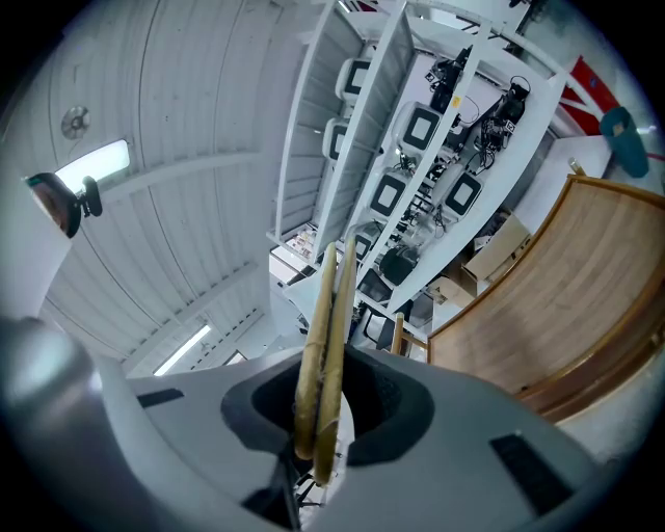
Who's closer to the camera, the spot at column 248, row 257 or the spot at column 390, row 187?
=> The spot at column 390, row 187.
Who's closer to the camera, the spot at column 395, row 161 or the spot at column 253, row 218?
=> The spot at column 395, row 161.
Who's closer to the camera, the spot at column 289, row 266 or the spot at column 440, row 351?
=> The spot at column 440, row 351.
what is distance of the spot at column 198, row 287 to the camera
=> 2.04 meters.
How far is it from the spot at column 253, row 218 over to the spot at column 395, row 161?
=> 2.17 meters.
